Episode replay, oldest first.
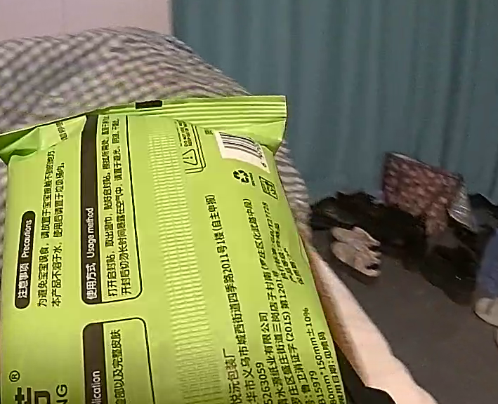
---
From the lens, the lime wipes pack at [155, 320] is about 3.4 inches away.
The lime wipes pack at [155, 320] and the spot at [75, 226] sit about 1.2 inches from each other.
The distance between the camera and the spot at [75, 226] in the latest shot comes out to 3.9 inches.
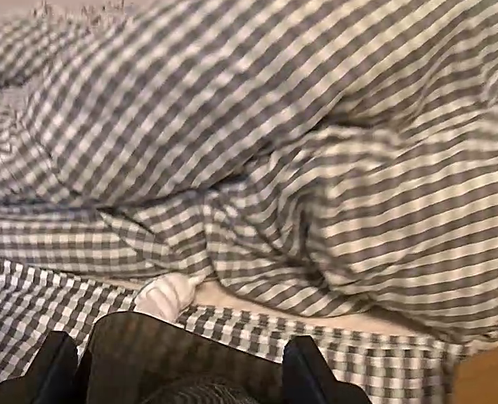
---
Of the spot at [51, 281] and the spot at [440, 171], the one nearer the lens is the spot at [440, 171].
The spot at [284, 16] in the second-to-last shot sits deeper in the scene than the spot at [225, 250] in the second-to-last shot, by 52.8 inches.
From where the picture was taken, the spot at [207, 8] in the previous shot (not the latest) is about 52.8 inches away.
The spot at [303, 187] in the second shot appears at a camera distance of 14.3 inches.
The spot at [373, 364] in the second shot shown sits 14.6 inches from the camera.
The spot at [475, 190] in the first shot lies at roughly 82.7 inches from the camera.
